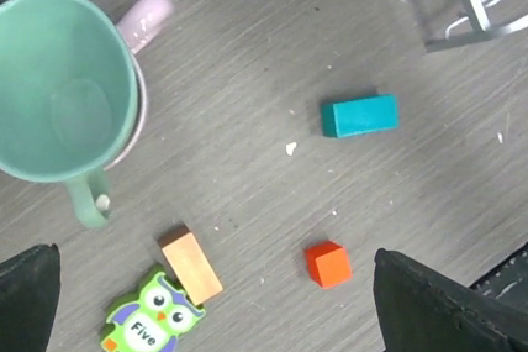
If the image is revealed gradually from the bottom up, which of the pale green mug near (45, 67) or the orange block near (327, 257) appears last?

the pale green mug

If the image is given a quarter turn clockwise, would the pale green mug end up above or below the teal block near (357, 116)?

above

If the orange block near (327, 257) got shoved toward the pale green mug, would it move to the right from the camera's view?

no

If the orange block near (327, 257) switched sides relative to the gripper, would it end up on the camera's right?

no

